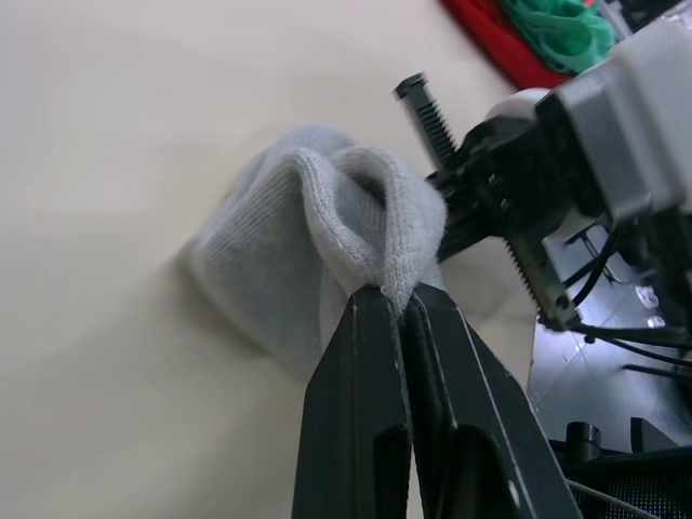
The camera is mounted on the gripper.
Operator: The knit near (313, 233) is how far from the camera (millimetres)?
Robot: 95
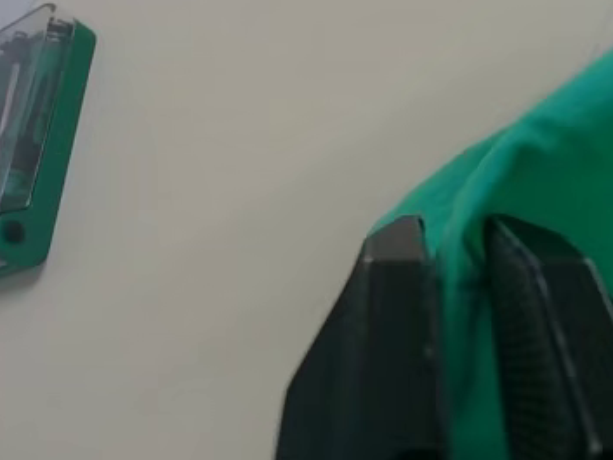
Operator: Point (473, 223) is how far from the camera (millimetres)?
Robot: 85
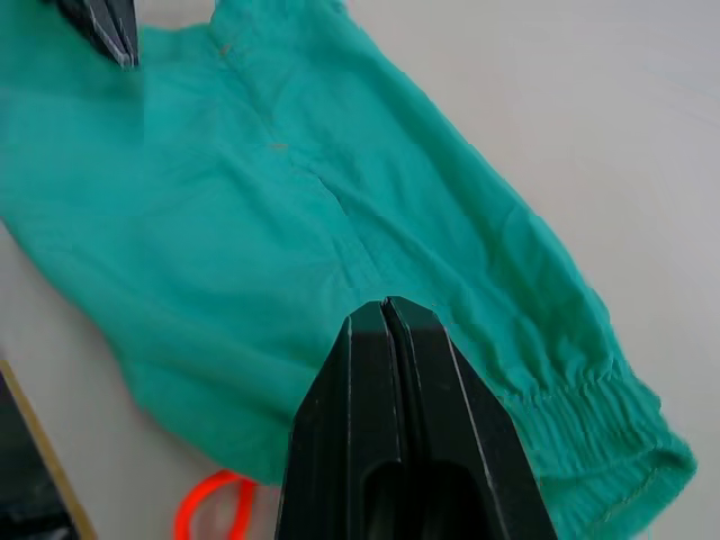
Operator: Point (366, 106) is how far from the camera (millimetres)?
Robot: 227
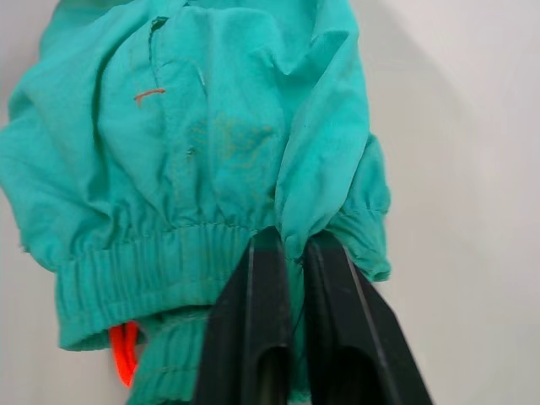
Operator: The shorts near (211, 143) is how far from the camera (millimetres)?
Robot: 107
